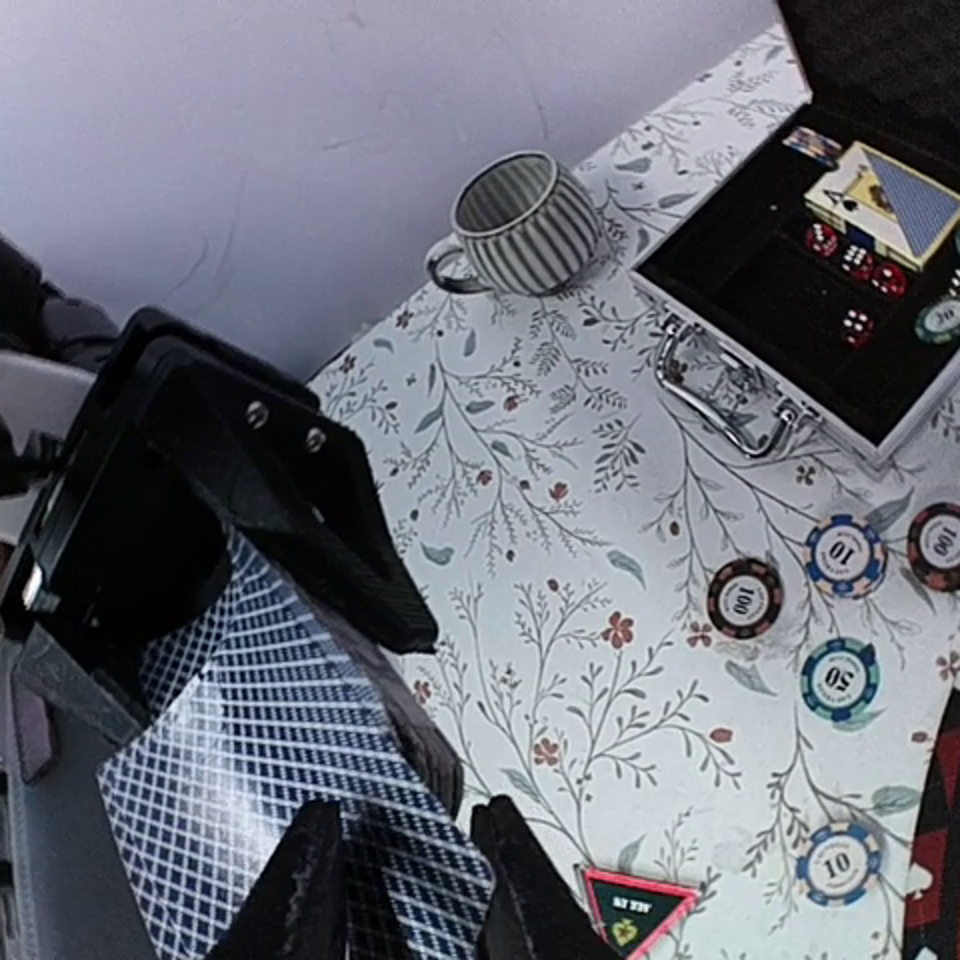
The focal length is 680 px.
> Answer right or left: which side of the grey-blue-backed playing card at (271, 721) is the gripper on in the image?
Right
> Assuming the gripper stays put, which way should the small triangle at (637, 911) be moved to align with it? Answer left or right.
Left
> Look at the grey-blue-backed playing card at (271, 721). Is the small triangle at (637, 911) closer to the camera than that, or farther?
Farther
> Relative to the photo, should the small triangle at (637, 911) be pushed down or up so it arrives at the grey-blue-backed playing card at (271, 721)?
Up
